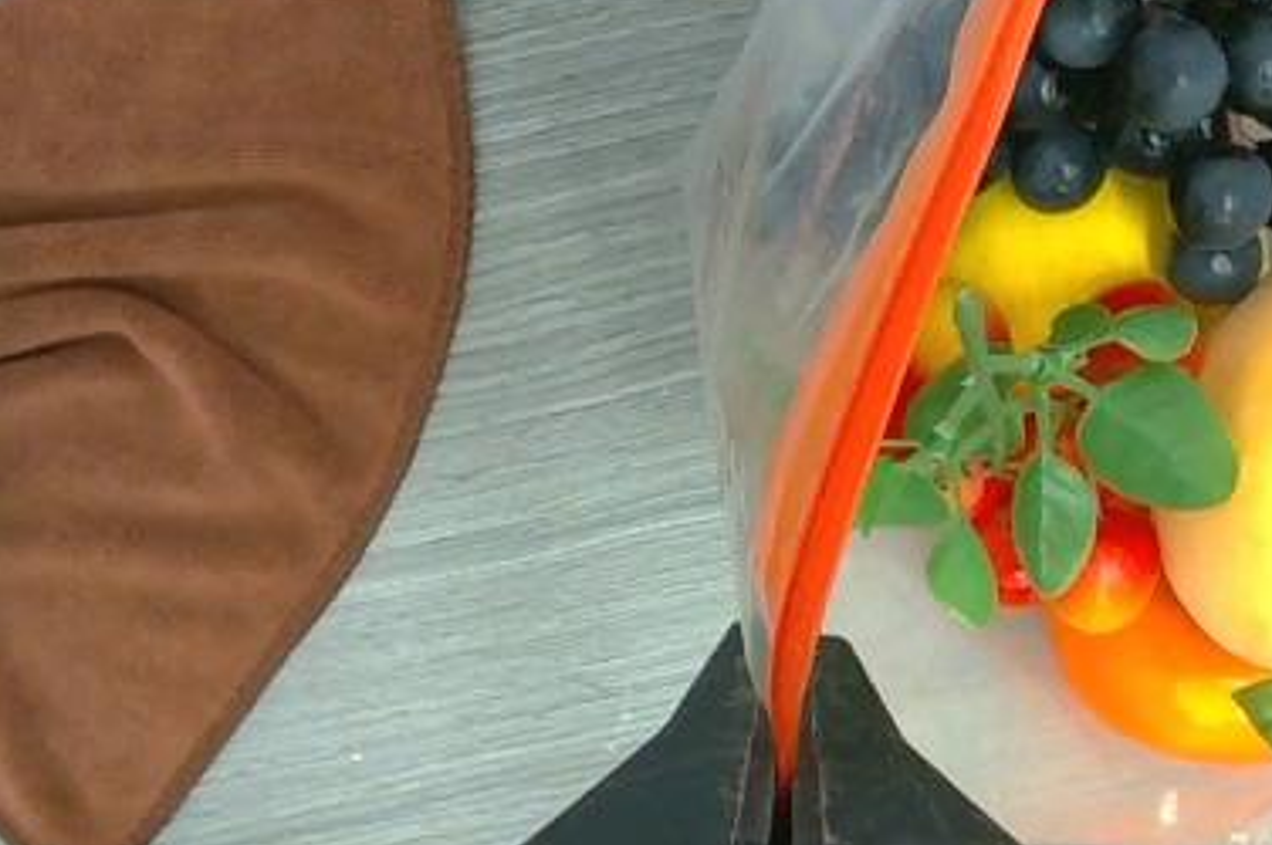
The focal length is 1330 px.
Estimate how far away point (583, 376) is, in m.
0.34
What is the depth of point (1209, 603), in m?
0.25
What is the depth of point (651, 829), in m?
0.09
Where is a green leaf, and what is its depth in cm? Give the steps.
Pixel: (1155, 444)
Edge pixels: (1124, 380), (1187, 507)
Apparent size = √((1187 - 1124)² + (507 - 380)²) = 142 px
Physical size ≈ 2.5 cm
Depth = focal length · physical size / apparent size = 1330 · 2.5 / 142 = 23.4 cm
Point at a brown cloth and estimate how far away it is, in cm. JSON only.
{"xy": [89, 288], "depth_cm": 31.5}
